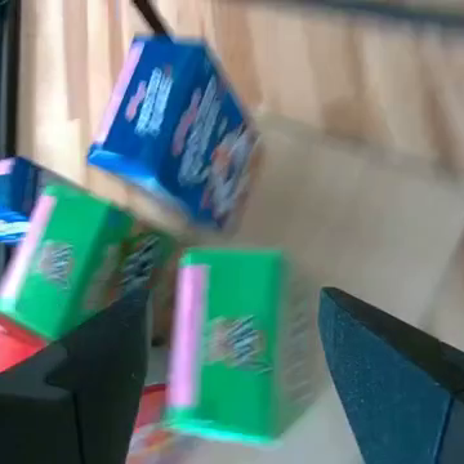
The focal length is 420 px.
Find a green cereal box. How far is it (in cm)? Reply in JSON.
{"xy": [90, 255], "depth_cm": 19.6}
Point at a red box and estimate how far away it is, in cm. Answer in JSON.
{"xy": [1, 346], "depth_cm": 19.6}
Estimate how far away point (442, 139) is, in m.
0.304
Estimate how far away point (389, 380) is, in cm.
7.5
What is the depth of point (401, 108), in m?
0.320
